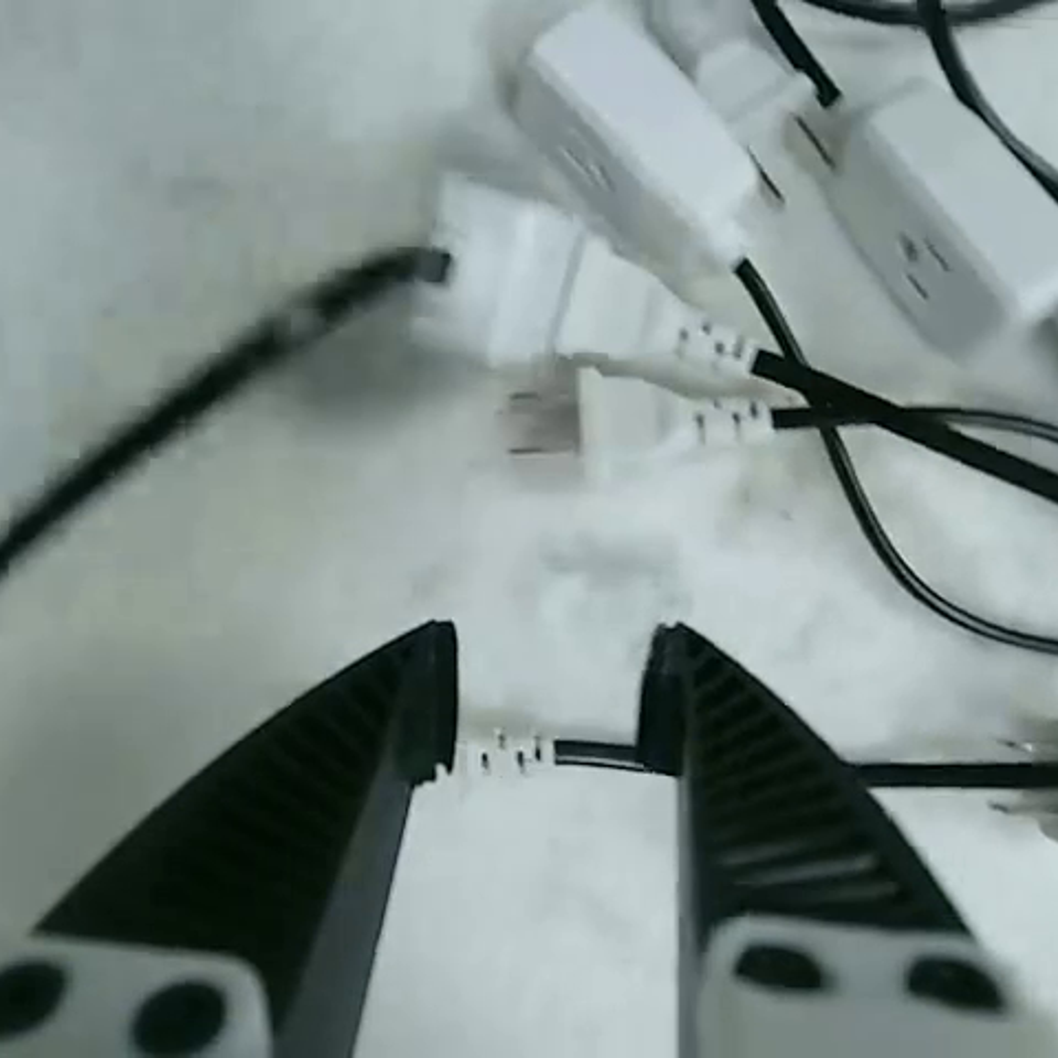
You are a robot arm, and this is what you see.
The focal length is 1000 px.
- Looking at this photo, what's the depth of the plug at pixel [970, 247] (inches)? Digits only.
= 7.1
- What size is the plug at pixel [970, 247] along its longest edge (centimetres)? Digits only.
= 5.3
